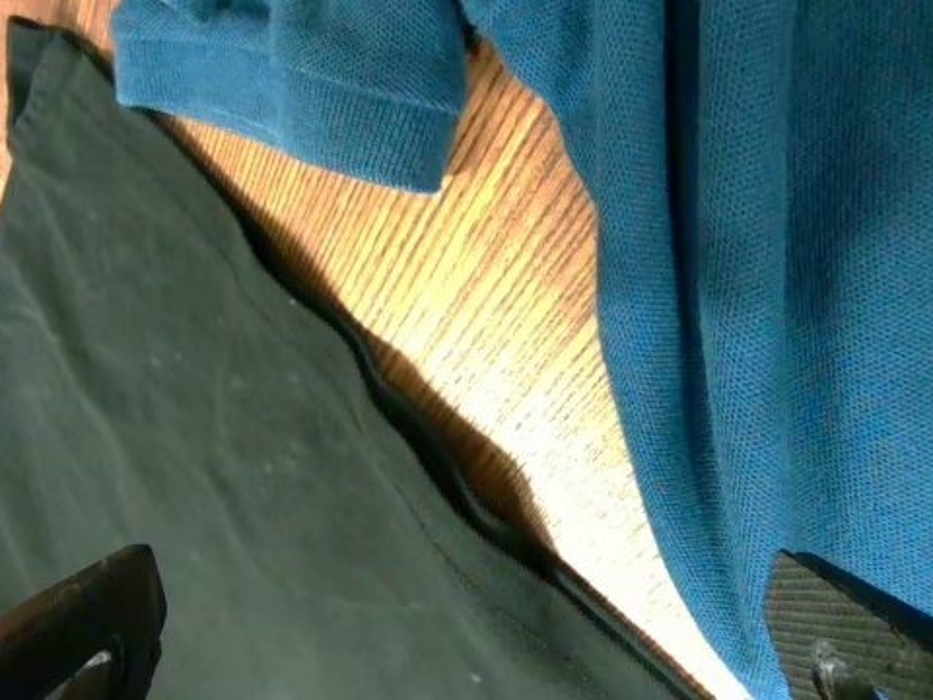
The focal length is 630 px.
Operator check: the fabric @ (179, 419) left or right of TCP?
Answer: left
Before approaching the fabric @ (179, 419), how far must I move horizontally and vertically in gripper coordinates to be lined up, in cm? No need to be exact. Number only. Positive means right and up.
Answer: (-11, -5)
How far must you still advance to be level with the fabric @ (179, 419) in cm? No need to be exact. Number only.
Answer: 12
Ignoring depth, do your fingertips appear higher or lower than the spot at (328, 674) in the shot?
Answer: higher
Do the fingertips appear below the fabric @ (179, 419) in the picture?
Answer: yes
